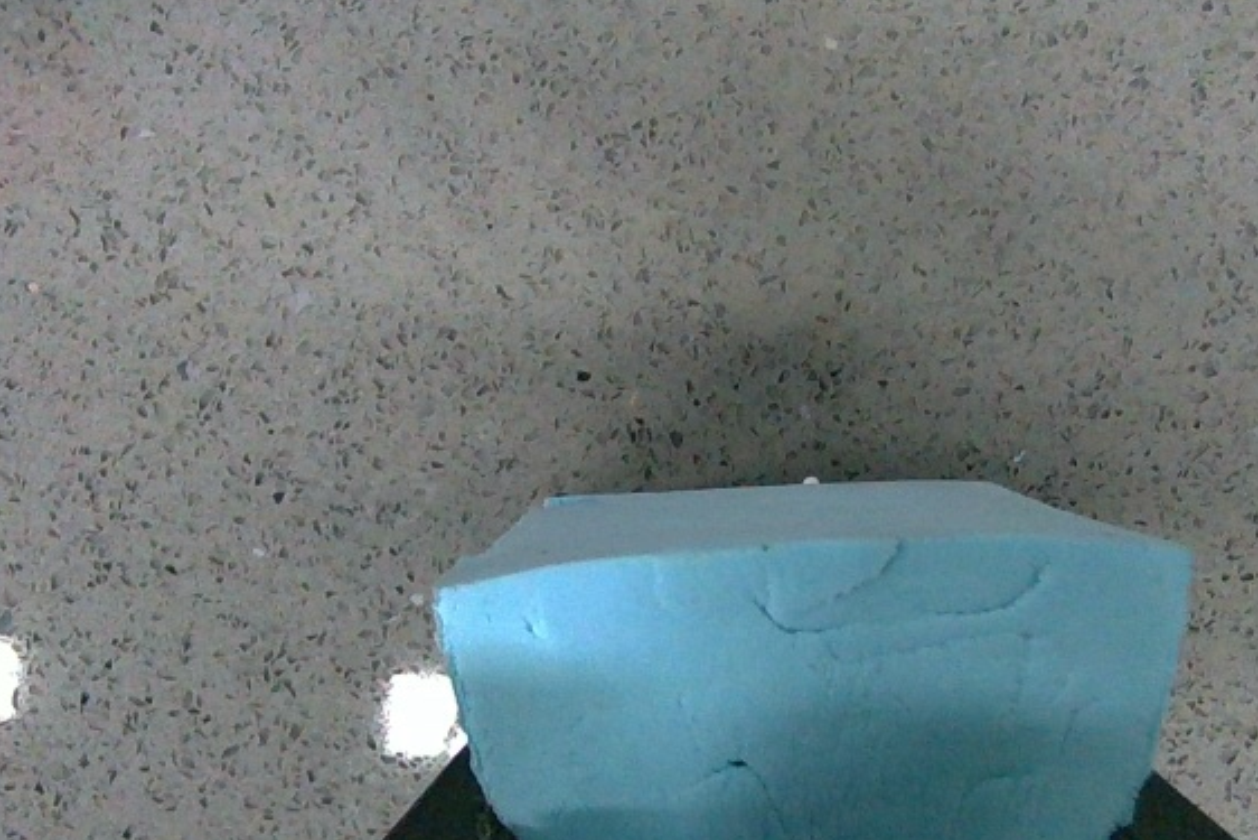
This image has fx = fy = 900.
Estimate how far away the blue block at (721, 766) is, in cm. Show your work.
Real span ≈ 5.6 cm
Endpoints: (475, 766), (1149, 766)
Span in the image = 1149 − 475 = 674 px
Distance from the camera = focal length × real span ÷ span in the image = 900 × 5.6 ÷ 674 = 7.5 cm
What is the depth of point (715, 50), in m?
0.19
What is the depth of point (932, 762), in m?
0.07
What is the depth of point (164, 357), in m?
0.19
